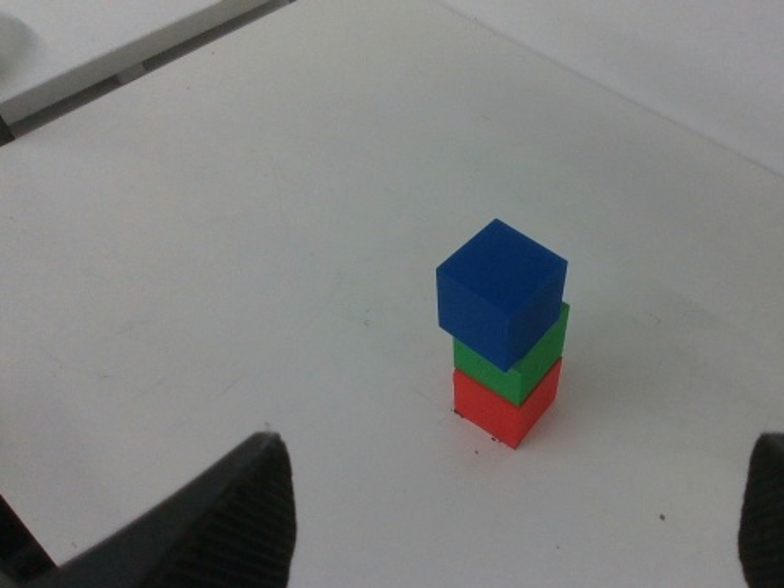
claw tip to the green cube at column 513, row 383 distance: 11.9 inches
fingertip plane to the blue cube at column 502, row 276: 10.0 inches
